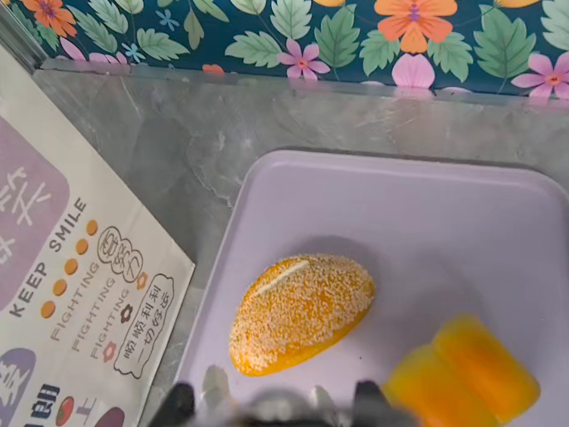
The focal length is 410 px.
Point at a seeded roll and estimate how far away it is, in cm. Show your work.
Location: (300, 314)
Endpoints: (228, 348), (366, 268)
Size in the image = √((366 − 228)² + (348 − 268)²) = 160 px
Actual size ≈ 11.2 cm
Depth = focal length × actual size ÷ size in the image = 410 × 11.2 ÷ 160 = 28.7 cm
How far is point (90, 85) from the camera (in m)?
0.573
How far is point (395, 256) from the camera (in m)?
0.327
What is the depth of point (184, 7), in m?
0.475
